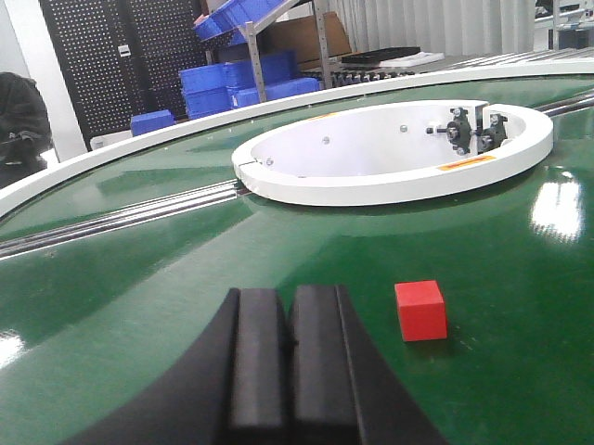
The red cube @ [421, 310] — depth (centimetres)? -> 36.5 cm
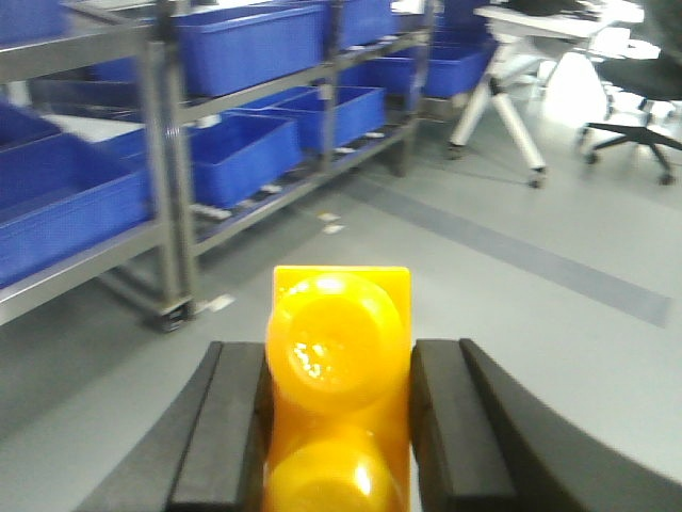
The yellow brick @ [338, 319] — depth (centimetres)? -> 9.6 cm
